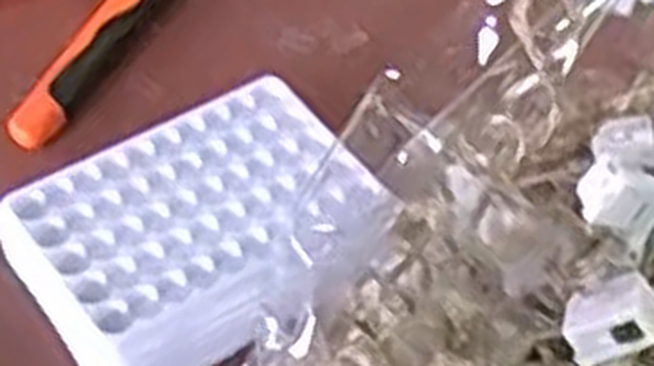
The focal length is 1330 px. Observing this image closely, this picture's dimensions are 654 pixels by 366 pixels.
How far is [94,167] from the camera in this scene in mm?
531

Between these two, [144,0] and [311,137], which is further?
[144,0]

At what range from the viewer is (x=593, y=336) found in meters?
0.365

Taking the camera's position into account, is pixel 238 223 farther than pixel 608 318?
Yes

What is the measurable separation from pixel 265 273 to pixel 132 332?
5.3cm

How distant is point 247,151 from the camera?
21.13 inches

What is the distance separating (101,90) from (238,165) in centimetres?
10.2

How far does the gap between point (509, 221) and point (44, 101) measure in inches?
10.49

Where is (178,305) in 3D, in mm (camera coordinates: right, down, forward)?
(-53, 44, 485)

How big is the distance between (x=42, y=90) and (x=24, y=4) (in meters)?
0.070

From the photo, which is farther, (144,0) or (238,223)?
(144,0)

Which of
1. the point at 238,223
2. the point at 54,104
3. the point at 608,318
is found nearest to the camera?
the point at 608,318

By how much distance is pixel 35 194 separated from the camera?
518 mm

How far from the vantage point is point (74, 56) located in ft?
2.007

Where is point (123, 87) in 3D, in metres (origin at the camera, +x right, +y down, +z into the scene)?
(-0.091, -0.043, 0.605)

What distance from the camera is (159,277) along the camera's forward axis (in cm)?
49.5

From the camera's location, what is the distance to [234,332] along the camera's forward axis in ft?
1.643

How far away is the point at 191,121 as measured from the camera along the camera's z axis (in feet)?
1.799

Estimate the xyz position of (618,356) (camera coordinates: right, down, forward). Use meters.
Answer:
(0.081, 0.048, 0.366)

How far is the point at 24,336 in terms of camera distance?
0.517 m

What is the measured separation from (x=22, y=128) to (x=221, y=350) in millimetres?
150

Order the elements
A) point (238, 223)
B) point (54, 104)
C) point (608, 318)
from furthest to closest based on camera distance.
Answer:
1. point (54, 104)
2. point (238, 223)
3. point (608, 318)

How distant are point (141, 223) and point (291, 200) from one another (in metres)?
0.058
